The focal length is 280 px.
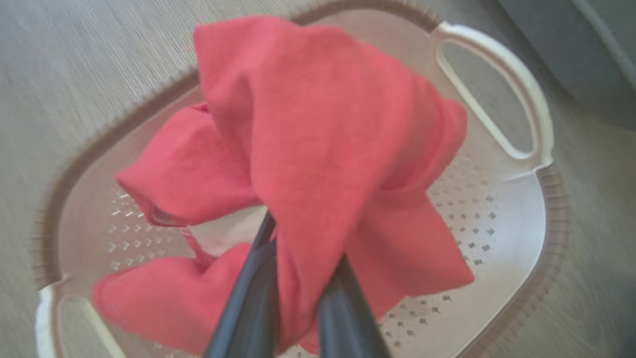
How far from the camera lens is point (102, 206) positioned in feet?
0.569

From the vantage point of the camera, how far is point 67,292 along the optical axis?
0.155 m

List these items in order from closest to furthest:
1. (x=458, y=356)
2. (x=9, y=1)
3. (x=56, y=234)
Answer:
1. (x=56, y=234)
2. (x=458, y=356)
3. (x=9, y=1)

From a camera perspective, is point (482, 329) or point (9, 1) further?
point (9, 1)

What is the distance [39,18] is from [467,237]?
548 millimetres

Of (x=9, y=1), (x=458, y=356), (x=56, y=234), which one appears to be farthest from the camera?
(x=9, y=1)

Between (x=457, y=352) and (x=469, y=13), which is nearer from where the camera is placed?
(x=457, y=352)

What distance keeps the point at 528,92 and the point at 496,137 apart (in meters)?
0.042

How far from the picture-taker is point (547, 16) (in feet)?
0.860

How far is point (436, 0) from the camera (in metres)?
0.387

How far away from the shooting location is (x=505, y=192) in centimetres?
19.9

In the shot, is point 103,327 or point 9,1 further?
point 9,1

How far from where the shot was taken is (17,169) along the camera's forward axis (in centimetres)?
29.3

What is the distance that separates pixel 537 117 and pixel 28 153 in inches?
18.81

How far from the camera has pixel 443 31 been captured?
164 mm

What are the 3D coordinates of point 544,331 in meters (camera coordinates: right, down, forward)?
(0.268, 0.180, 0.333)

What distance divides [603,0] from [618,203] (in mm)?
291

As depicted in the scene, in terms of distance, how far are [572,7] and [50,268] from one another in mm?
439

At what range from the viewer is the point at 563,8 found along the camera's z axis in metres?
0.245

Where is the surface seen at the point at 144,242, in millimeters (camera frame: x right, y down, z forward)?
(-138, 51, 215)

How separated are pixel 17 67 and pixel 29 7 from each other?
0.084m

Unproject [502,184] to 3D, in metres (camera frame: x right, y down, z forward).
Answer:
(0.129, 0.004, 0.199)

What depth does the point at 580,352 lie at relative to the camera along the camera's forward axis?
0.334 meters
